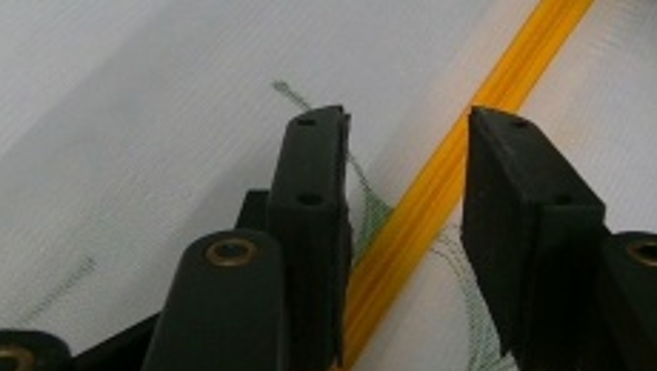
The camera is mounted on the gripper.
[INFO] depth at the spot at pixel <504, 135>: 8.9 cm
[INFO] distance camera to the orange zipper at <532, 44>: 15.1 cm
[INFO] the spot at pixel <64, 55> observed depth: 13.3 cm
